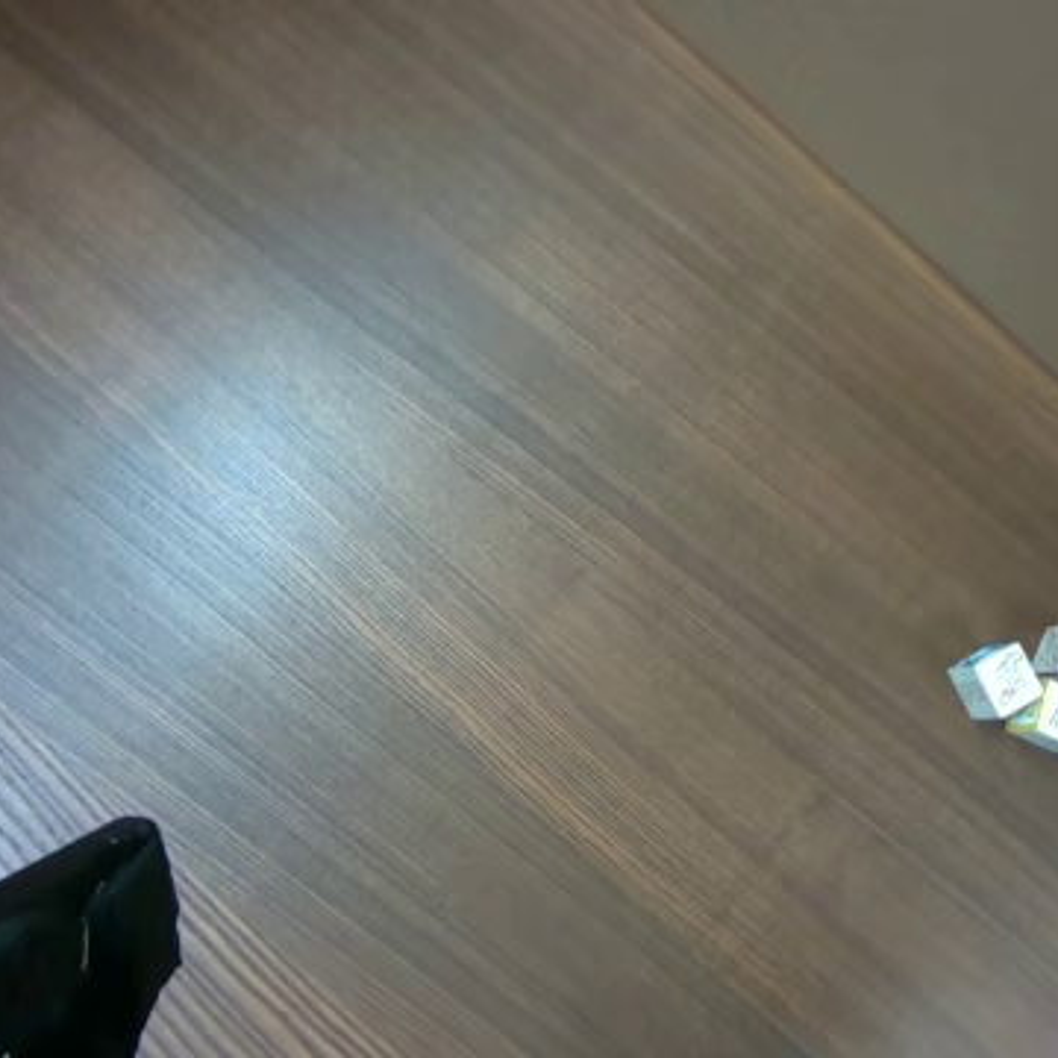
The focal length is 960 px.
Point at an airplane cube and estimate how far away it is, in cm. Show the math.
Position in the image: (997, 680)
Endpoints: (961, 699), (1029, 664)
Apparent size = √((1029 - 961)² + (699 - 664)²) = 76 px
Actual size ≈ 3.9 cm
Depth = focal length · actual size / apparent size = 960 · 3.9 / 76 = 49.3 cm
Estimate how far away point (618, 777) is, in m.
0.468
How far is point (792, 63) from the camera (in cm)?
54.6
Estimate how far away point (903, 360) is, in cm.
55.5
